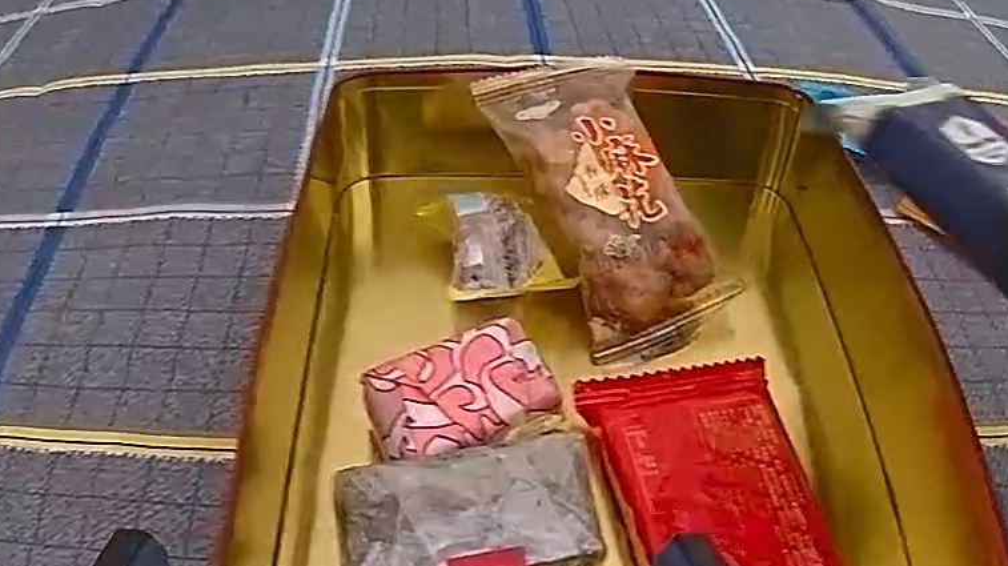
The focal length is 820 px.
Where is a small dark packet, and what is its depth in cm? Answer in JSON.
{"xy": [492, 245], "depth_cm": 25.6}
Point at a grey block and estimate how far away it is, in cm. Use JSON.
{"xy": [464, 537], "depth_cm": 18.2}
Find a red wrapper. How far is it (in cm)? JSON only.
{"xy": [723, 505], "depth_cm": 19.8}
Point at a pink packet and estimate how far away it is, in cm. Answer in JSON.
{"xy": [456, 404], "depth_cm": 20.9}
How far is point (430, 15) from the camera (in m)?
0.41
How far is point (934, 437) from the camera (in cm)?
18.3
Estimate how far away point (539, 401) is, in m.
0.21
